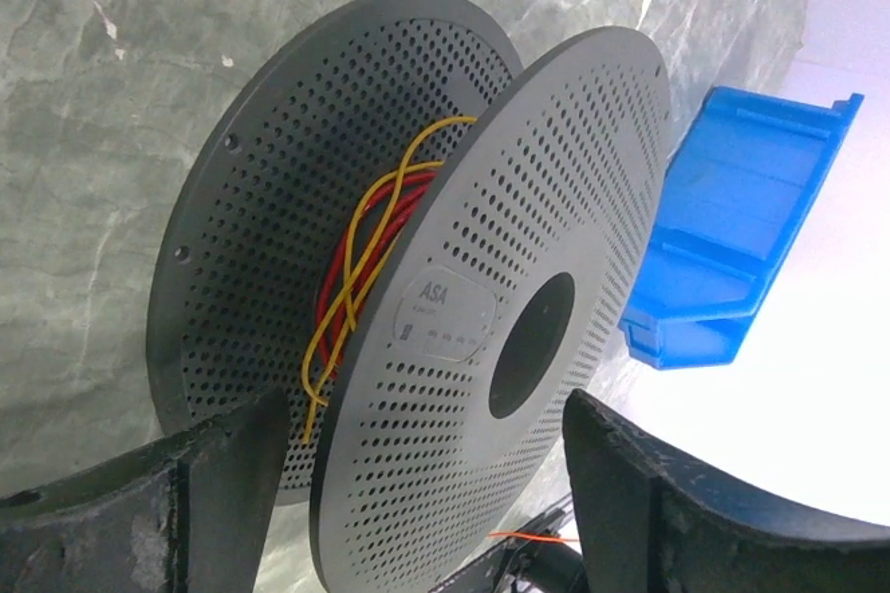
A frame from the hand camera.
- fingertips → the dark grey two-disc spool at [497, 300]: 3 centimetres
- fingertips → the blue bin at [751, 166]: 44 centimetres
